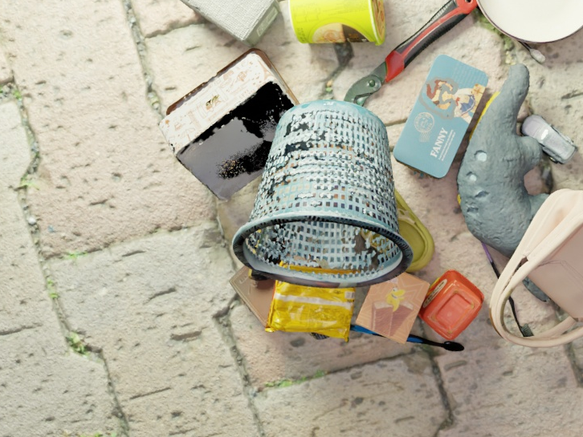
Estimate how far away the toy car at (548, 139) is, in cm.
109.0
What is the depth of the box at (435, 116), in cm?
106.9
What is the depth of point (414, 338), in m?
1.120
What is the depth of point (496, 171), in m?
1.024
